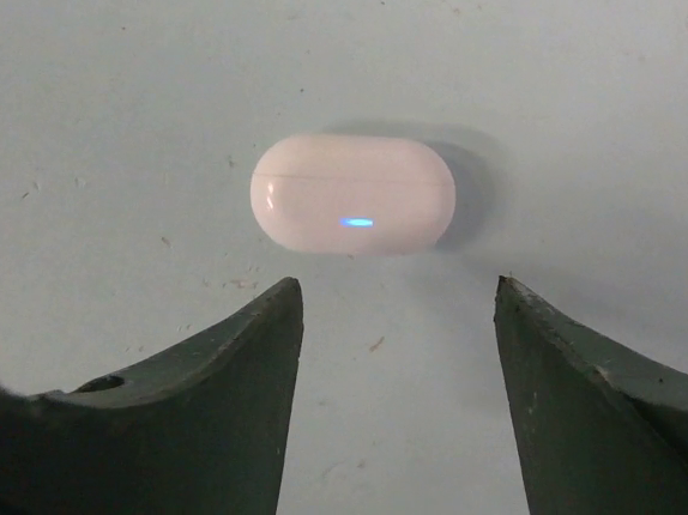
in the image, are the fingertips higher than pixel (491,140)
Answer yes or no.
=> no
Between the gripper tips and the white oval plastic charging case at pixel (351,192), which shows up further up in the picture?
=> the white oval plastic charging case at pixel (351,192)
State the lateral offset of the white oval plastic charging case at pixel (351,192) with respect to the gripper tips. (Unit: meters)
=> left by 0.014
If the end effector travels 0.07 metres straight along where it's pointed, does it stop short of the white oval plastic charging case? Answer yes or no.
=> no
